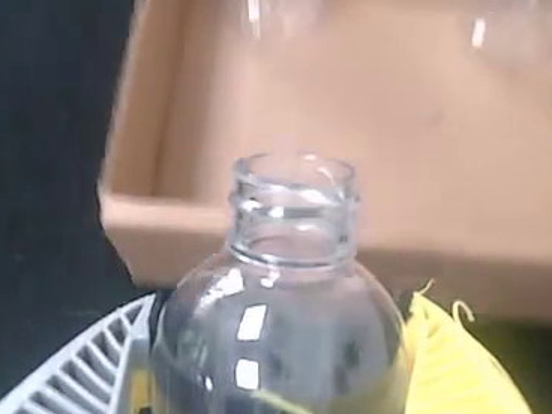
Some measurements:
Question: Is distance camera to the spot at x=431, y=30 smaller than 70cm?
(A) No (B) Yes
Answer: B

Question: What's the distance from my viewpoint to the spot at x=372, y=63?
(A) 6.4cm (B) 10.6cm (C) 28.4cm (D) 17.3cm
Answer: C

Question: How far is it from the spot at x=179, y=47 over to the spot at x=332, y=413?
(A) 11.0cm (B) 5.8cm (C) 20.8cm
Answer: C

